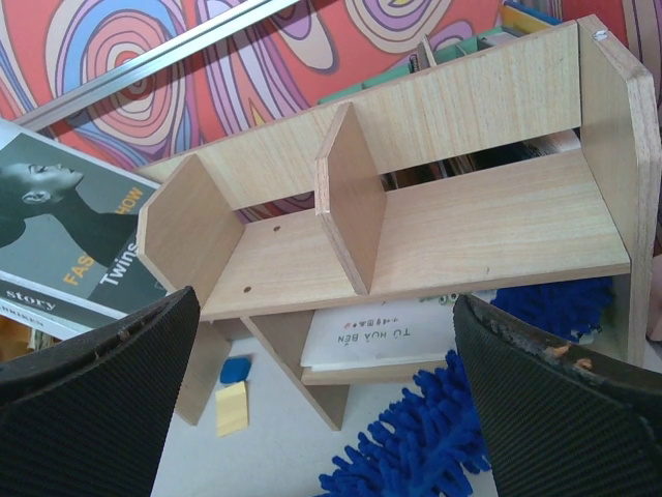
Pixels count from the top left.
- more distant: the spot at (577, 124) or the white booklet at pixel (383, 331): the white booklet at pixel (383, 331)
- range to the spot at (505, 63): 31.9 cm
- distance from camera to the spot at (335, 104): 37.3 cm
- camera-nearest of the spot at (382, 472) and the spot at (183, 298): the spot at (183, 298)
